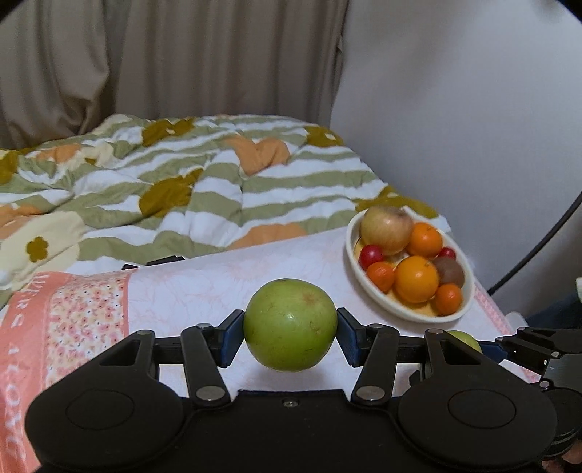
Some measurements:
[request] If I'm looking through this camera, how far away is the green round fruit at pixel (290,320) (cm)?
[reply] About 12.3 cm from the camera.
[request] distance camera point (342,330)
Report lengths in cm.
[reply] It's about 13.0 cm away.
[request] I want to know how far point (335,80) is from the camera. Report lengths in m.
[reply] Approximately 1.159 m.
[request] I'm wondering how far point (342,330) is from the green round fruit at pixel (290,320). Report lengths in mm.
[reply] It's about 28 mm.
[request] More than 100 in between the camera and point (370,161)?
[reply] No
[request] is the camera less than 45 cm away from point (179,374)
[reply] Yes
